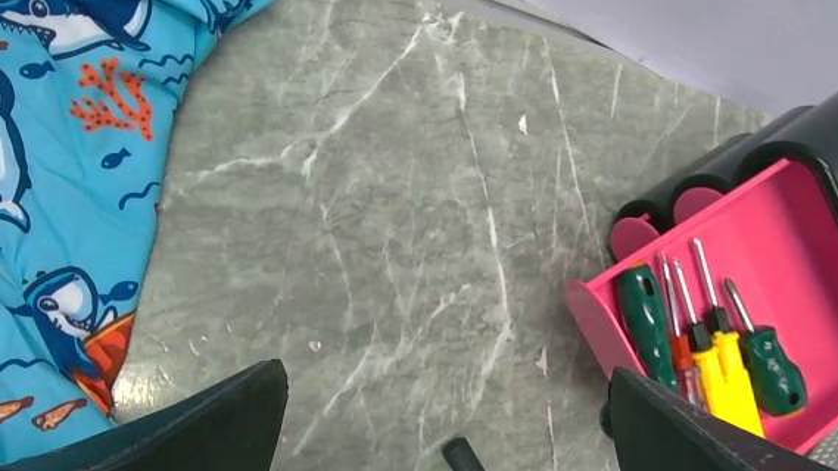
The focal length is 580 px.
If the yellow-handled screwdriver at column 744, row 412 were slid sideways to the nearer side edge of the photo, which edge would it reach, left or right?
right
With the gripper at the image centre, which of its sides is more likely to bump the yellow-handled screwdriver at column 744, row 412, left or right?
right
Suppose a hand presses on the camera-view left side of the green-handled screwdriver at column 776, row 379 and shoves it sideways; will the green-handled screwdriver at column 776, row 379 go away from the gripper or toward the gripper?
away from the gripper
